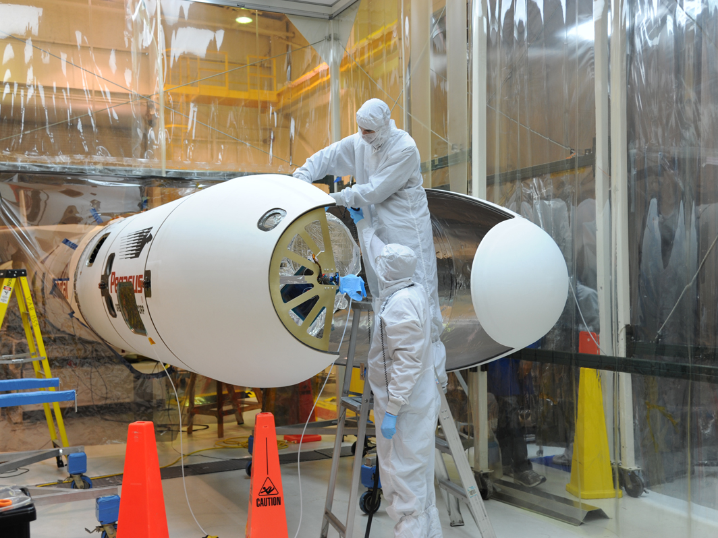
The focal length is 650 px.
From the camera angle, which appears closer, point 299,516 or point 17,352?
point 299,516

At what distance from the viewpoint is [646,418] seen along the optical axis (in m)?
3.51

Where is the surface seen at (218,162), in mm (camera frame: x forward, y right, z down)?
(6196, -1340, -1023)

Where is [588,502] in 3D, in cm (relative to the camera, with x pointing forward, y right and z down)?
(369, 129, 131)

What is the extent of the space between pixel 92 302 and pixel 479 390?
276 centimetres

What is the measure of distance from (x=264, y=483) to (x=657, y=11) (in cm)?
314

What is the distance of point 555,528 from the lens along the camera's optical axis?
3.68 metres

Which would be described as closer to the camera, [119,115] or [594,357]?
[594,357]

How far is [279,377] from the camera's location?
9.83 ft

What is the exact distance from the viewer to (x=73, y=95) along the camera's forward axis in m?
5.68

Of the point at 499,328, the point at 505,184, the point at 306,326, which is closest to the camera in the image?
the point at 306,326

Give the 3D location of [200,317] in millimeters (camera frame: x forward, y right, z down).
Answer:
(2890, -710, 218)

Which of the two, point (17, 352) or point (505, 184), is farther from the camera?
point (17, 352)

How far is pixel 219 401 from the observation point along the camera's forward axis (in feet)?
19.9

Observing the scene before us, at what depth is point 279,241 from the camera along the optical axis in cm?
282

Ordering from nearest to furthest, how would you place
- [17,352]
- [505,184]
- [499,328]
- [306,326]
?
[306,326], [499,328], [505,184], [17,352]

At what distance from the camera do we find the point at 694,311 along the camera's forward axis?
10.8 ft

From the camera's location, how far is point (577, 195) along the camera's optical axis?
3.88m

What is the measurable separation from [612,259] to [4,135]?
4.89m

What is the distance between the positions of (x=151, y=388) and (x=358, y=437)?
349cm

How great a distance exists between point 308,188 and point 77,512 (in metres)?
2.67

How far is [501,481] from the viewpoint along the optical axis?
425cm

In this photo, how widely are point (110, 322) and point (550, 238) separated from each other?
9.34 feet
